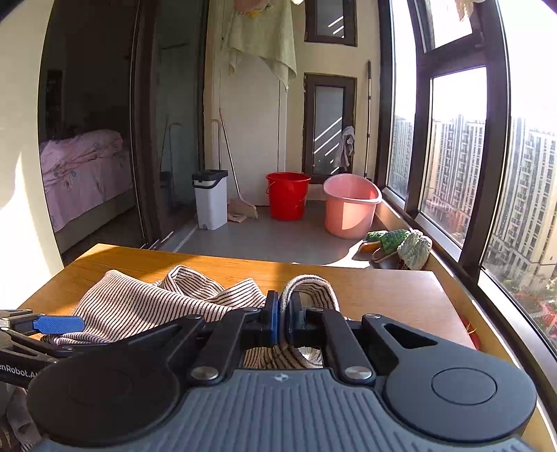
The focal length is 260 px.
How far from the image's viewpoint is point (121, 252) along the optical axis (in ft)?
1.269

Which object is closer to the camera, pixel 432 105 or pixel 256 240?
pixel 432 105

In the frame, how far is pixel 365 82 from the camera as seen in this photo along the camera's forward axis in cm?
178.1

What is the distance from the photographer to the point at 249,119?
1912 mm

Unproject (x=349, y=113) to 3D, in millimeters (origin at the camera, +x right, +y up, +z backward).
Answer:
(545, 1013, -1910)

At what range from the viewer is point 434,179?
1.267 m

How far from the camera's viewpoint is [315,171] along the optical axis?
2.146 metres

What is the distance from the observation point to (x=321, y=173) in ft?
7.052

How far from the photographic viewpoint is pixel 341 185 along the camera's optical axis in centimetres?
188.7

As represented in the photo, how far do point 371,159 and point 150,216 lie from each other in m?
1.723

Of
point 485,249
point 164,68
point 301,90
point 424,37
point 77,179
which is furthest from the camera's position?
point 301,90

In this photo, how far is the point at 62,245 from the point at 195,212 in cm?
107.0

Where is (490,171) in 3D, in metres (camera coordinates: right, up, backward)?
(0.770, 0.241, -0.715)

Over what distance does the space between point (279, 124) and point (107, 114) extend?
1.353 m

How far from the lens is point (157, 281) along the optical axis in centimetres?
31.7

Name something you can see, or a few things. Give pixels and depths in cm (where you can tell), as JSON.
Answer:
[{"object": "pink tub", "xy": [350, 205], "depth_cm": 158.8}, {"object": "garment", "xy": [139, 306]}, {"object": "bed", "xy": [84, 170], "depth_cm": 129.1}, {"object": "red bucket", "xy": [288, 200], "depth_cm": 188.5}, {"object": "white bin", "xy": [210, 198], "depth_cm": 166.2}]

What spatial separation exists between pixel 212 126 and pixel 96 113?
0.947 m

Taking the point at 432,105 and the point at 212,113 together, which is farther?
the point at 212,113
